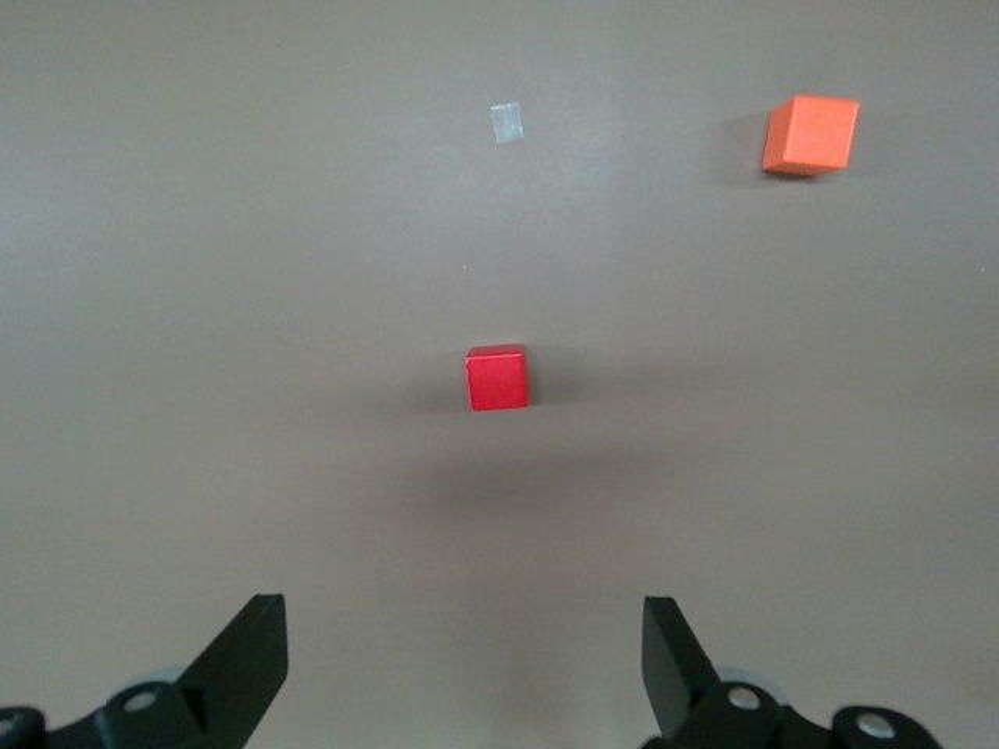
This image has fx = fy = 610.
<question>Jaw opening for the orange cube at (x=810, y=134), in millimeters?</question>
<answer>64 mm</answer>
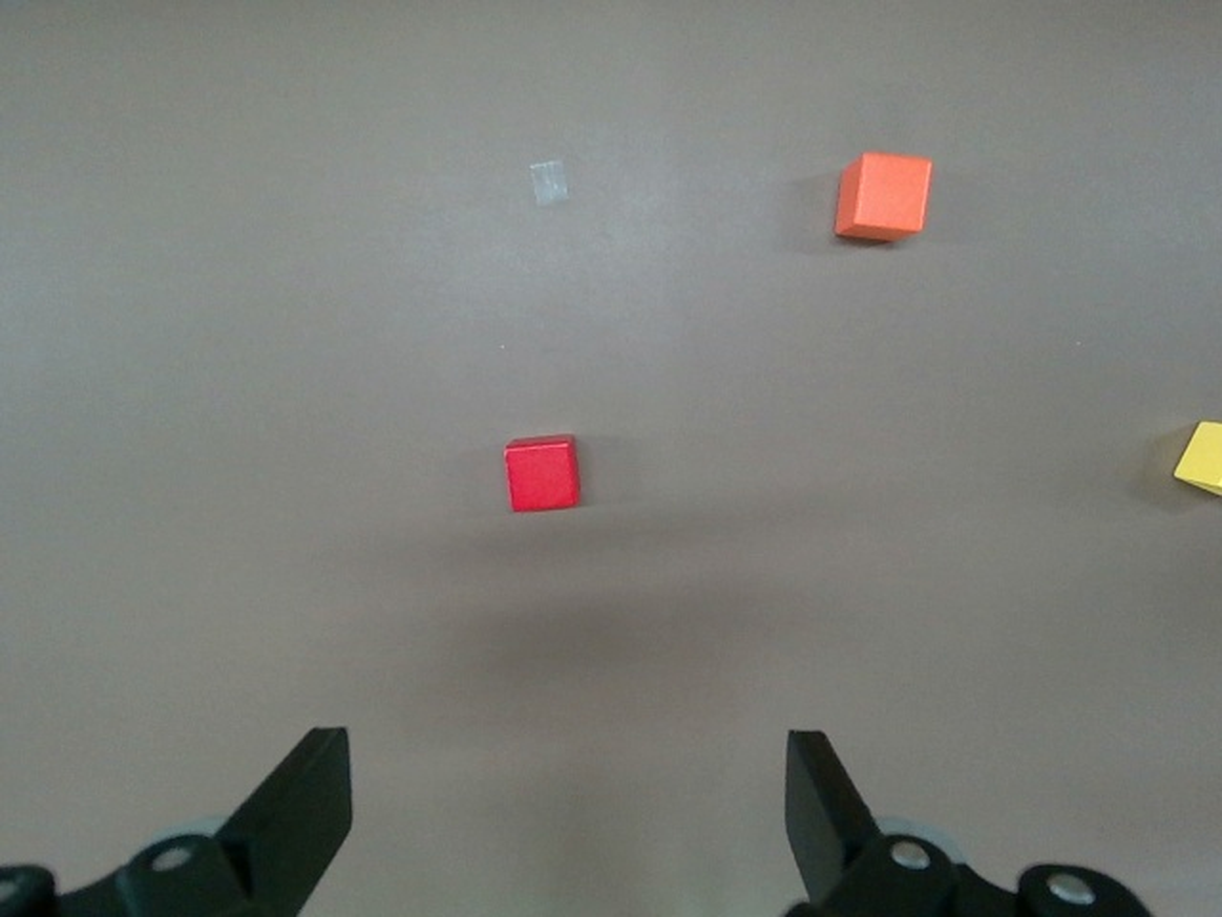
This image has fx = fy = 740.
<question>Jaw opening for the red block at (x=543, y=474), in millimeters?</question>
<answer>53 mm</answer>
